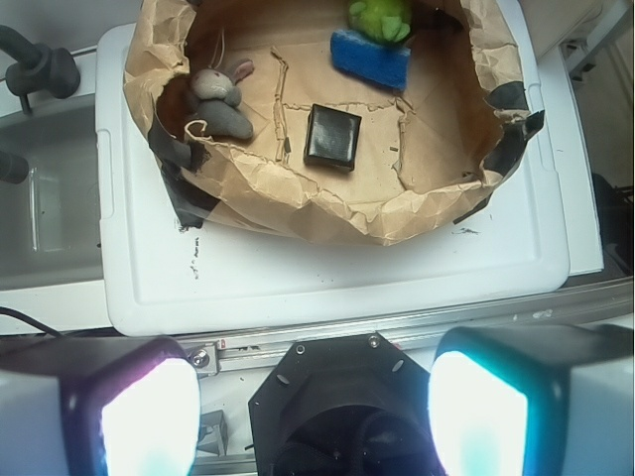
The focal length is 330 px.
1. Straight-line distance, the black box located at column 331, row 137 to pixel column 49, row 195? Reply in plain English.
The vector from the black box located at column 331, row 137 to pixel column 49, row 195 has a length of 277 millimeters.
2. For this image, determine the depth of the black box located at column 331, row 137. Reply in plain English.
Relative to the camera, the black box located at column 331, row 137 sits at a depth of 270 millimeters.
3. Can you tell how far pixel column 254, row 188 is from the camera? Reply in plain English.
Along the camera's viewing axis, pixel column 254, row 188 is 178 millimeters out.
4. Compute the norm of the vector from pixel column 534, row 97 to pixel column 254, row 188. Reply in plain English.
From pixel column 534, row 97 to pixel column 254, row 188 it is 284 millimeters.
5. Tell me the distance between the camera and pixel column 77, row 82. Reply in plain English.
The distance between the lens and pixel column 77, row 82 is 309 millimeters.
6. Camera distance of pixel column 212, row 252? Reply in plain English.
The distance between the lens and pixel column 212, row 252 is 290 millimeters.
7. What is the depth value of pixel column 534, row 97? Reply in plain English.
By my estimate, pixel column 534, row 97 is 285 millimeters from the camera.
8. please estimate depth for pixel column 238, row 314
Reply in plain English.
Pixel column 238, row 314 sits 287 millimeters from the camera.
